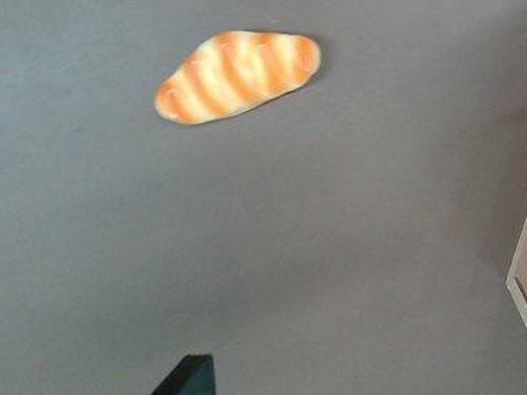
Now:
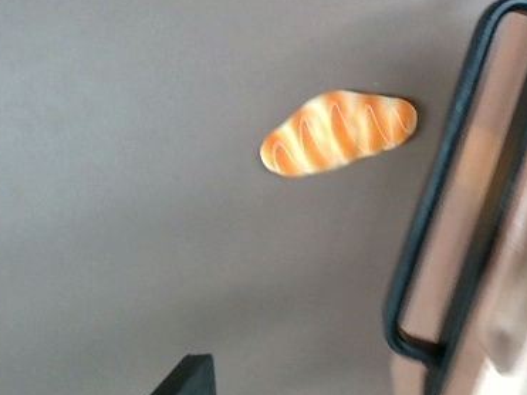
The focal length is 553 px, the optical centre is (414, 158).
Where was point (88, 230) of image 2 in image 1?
out of view
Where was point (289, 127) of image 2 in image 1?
[181, 73]
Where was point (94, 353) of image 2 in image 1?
[20, 308]
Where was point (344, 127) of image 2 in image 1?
[237, 69]
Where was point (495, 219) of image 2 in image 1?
moved
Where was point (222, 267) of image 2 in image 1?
[136, 220]
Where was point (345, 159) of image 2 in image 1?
[244, 104]
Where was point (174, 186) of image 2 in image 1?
[76, 140]
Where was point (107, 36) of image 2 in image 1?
out of view
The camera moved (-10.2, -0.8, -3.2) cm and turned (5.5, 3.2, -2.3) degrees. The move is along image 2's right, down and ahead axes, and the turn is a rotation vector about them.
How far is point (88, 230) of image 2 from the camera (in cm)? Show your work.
Match in image 1: out of view, so can't triangulate
Depth ~ 47.5 cm
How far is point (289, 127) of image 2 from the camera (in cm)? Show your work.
Match in image 1: (181, 73)
Lens distortion: small
Without the rotation = (181, 73) rotated by (-5.5, -3.2, 2.3) degrees = (149, 115)
Parallax in x = 149 - 289 = -140 px
Pixels from centre = 149 - 414 = -265 px
Depth = (focal length * move right - pixels from centre * move ahead) / parallax = (553 * (-10.2) - (-265) * (-3.2)) / (-140) = (-5640.6 - 848) / (-140) = -6488.6 / (-140) = 46.3 cm
